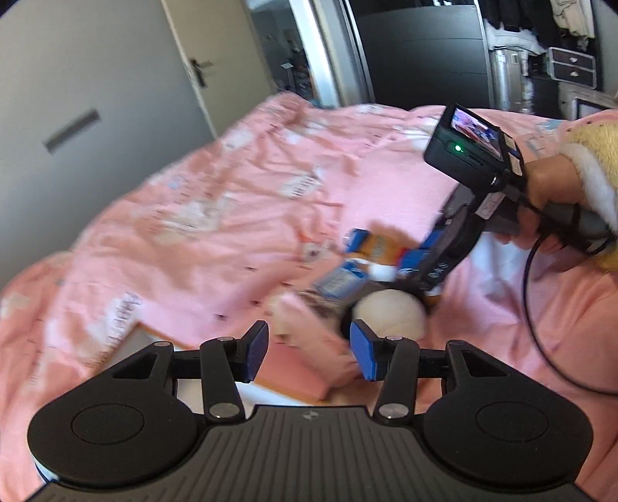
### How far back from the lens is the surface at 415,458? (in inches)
1.7 inches

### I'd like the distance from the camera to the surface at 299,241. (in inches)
20.7 inches

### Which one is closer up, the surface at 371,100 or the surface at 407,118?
the surface at 407,118

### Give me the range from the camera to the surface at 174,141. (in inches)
72.8 inches

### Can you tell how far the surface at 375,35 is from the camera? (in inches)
59.9 inches

